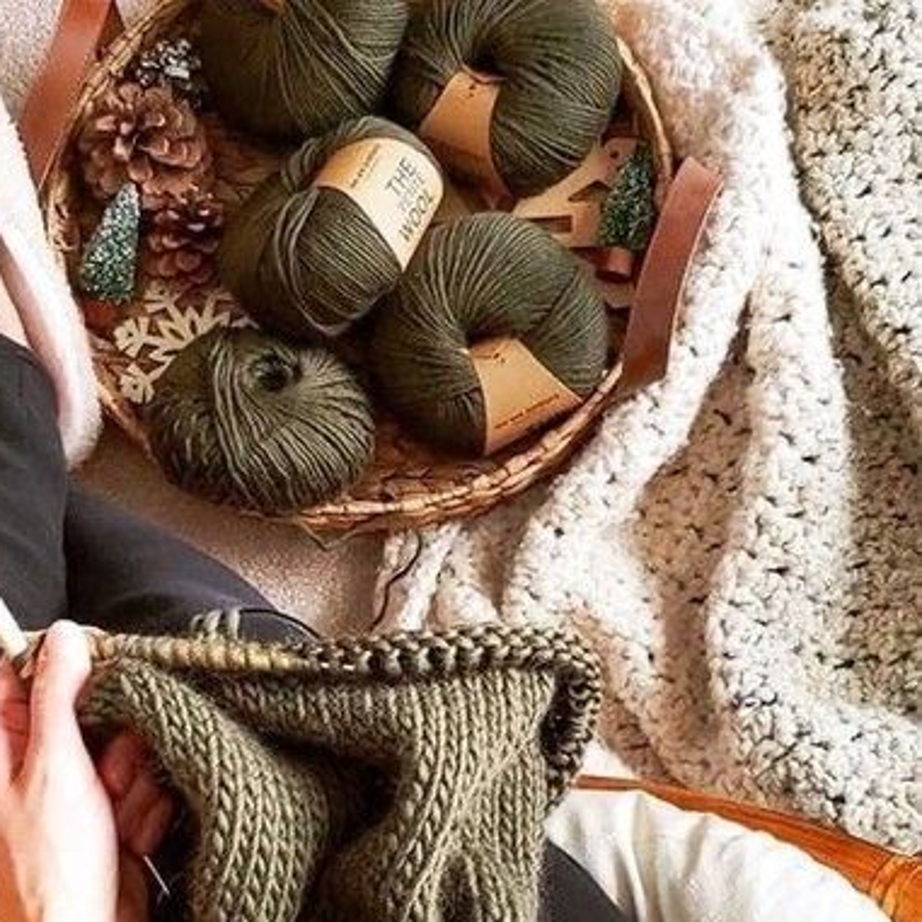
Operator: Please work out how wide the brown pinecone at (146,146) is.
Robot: approx. 0.07 m
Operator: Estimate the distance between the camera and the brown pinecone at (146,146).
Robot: approx. 1.38 m
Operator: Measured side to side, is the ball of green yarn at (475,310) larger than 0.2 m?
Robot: nope
